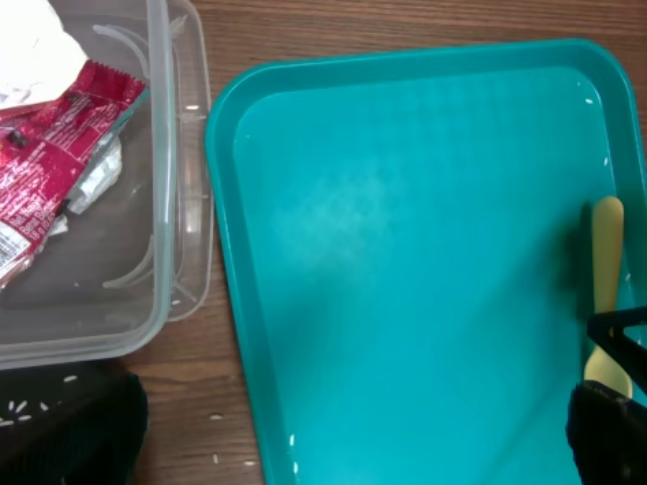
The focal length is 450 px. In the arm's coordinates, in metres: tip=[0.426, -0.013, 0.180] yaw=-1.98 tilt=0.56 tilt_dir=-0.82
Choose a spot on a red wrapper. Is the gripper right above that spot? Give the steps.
Red wrapper: at (4, 161)
Going straight down, the gripper lands at: (284, 308)
Gap right in the picture ≈ -0.133 m
Gap up in the picture ≈ 0.072 m
Picture right, in the arm's axes = (cos(yaw), sin(yaw)) = (cos(-1.98), sin(-1.98)) = (-0.398, -0.917)
Picture up, in the arm's axes = (-sin(yaw), cos(yaw)) = (0.917, -0.398)
Move = gap right × picture right + gap up × picture up = -0.133 × (-0.398, -0.917) + 0.072 × (0.917, -0.398) = (0.119, 0.093) m
Goal = tip + move = (0.426, -0.013) + (0.119, 0.093) = (0.545, 0.080) m
Distance to move = √(0.119² + 0.093²) = 0.151 m
Lined up (within 0.02 m)? 0.151 ≥ 0.02, so no
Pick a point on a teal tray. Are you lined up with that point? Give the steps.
Teal tray: at (417, 165)
Going straight down, the gripper lands at: (284, 308)
Gap right in the picture ≈ 0.084 m
Gap up in the picture ≈ 0.092 m
Picture right, in the arm's axes = (cos(yaw), sin(yaw)) = (cos(-1.98), sin(-1.98)) = (-0.398, -0.917)
Picture up, in the arm's axes = (-sin(yaw), cos(yaw)) = (0.917, -0.398)
Move = gap right × picture right + gap up × picture up = 0.084 × (-0.398, -0.917) + 0.092 × (0.917, -0.398) = (0.051, -0.114) m
Goal = tip + move = (0.426, -0.013) + (0.051, -0.114) = (0.477, -0.127) m
Distance to move = √(0.051² + (-0.114)²) = 0.125 m
Lined up (within 0.02 m)? 0.125 ≥ 0.02, so no
